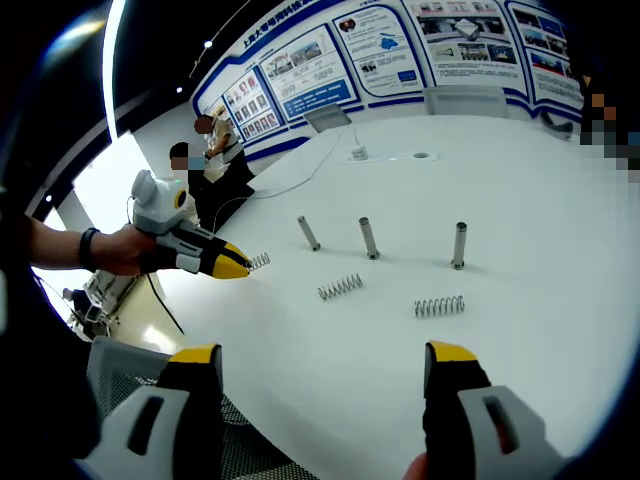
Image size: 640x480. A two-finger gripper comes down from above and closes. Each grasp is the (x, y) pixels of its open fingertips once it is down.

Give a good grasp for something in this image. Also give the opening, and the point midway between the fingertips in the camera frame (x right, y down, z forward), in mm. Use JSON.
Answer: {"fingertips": [[438, 293], [441, 324]], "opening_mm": 35, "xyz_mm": [115, 60, 180]}

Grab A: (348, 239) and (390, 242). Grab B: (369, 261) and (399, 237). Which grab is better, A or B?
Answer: A

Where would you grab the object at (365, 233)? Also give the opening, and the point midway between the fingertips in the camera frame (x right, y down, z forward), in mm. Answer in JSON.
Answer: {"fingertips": [[363, 249], [374, 231]], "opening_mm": 33, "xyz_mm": [55, -10, 256]}

